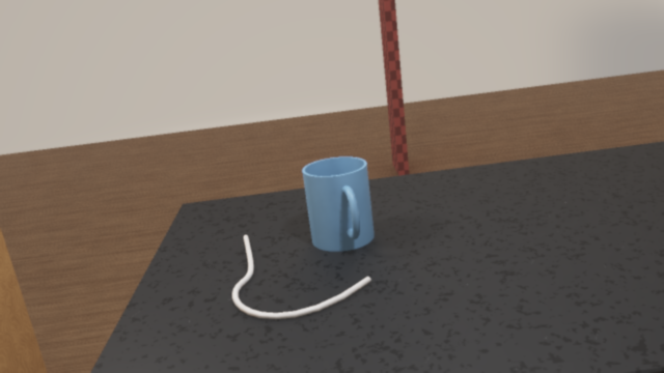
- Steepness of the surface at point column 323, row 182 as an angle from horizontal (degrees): 89
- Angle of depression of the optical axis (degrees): 19
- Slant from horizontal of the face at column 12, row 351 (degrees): 90
